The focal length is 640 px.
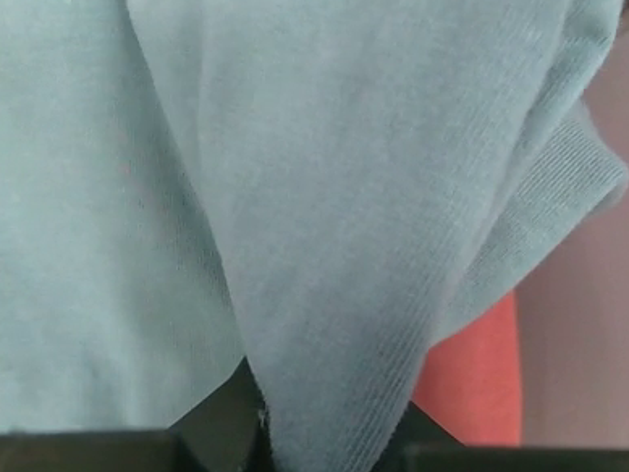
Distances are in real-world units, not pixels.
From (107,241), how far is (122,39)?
0.056 m

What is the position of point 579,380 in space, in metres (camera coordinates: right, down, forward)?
(0.099, 0.054, 0.230)

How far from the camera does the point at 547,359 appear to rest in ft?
0.818

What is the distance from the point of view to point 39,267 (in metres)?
0.178

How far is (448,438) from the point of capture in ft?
0.270

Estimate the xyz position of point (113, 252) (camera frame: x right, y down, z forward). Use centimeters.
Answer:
(-5.6, 0.5, 17.8)

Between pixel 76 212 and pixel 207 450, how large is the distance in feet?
0.399

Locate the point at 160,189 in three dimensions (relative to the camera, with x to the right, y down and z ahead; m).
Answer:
(-0.043, -0.013, 0.180)

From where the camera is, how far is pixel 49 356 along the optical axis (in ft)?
0.575

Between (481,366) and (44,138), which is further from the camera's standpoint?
(481,366)

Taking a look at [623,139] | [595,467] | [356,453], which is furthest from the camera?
[623,139]

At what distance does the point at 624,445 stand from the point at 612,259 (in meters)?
0.065

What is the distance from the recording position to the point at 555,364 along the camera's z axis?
24.5 cm

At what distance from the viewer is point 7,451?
0.034 metres

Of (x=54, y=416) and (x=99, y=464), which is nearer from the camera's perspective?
(x=99, y=464)

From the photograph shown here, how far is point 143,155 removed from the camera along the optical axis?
0.590 ft

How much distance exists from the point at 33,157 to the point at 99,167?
20 mm

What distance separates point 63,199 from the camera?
0.180 m

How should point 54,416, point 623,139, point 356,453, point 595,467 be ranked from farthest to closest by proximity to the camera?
point 623,139
point 54,416
point 356,453
point 595,467

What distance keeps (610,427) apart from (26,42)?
224 millimetres

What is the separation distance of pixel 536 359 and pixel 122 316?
16.8cm

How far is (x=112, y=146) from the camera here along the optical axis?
0.590ft
